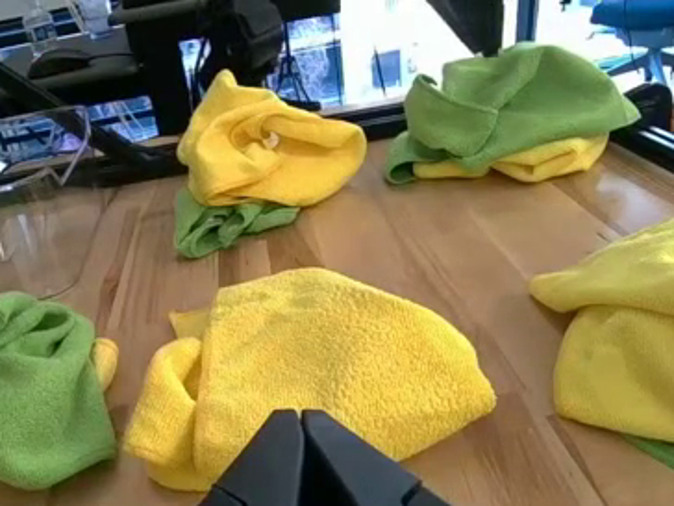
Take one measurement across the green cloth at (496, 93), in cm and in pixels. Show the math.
Real span ≈ 9.4 cm
Opposite edges: (486, 57), (514, 152)
Apparent span = √((514 − 486)² + (152 − 57)²) = 99 px
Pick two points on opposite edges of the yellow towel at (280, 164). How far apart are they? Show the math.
Real span ≈ 15.6 cm
Opposite edges: (190, 127), (338, 189)
Apparent span = √((338 − 190)² + (189 − 127)²) = 160 px
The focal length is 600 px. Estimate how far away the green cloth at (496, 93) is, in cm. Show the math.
Depth = focal length × real span ÷ apparent span = 600 × 9.4 ÷ 99 = 57.0 cm
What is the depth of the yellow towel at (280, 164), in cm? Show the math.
Depth = focal length × real span ÷ apparent span = 600 × 15.6 ÷ 160 = 58.5 cm
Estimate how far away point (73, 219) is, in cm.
67.4
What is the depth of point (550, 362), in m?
0.352
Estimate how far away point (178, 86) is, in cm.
113.8
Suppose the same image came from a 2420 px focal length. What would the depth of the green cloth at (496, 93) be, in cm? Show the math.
Depth = focal length × real span ÷ apparent span = 2420 × 9.4 ÷ 99 = 229.8 cm
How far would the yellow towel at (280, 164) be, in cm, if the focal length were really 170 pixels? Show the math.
Depth = focal length × real span ÷ apparent span = 170 × 15.6 ÷ 160 = 16.6 cm
